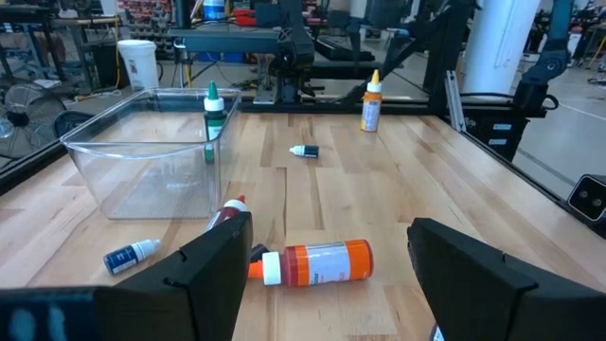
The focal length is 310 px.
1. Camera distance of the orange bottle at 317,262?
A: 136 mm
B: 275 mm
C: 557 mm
B
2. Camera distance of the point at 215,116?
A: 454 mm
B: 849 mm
A
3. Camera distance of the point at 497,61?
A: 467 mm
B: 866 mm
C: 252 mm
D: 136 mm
B
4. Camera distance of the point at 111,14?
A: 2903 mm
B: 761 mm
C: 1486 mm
A
